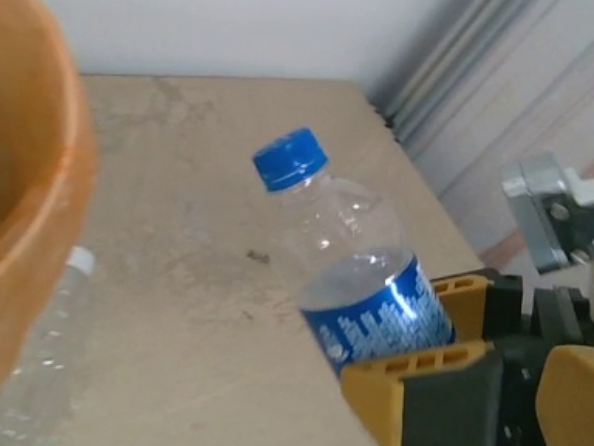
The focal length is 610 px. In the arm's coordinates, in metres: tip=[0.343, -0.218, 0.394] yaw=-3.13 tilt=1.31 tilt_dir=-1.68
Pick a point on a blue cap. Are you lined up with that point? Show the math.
Blue cap: pixel (293, 158)
Spot straight below the gripper: below the image
Offset right in the image ≈ 0.059 m
Offset up in the image ≈ 0.146 m
Image right, in the arm's axes = (cos(yaw), sin(yaw)) = (cos(-3.13), sin(-3.13)) = (-1.000, -0.012)
Image up, in the arm's axes = (-sin(yaw), cos(yaw)) = (0.012, -1.000)
Move = offset right × image right + offset up × image up = 0.059 × (-1.000, -0.012) + 0.146 × (0.012, -1.000) = (-0.057, -0.147) m
New position = tip + move = (0.343, -0.218) + (-0.057, -0.147) = (0.286, -0.365) m
Length of the move = √((-0.057)² + (-0.147)²) = 0.158 m
Lined up (within 0.02 m)? 0.158 ≥ 0.02, so no
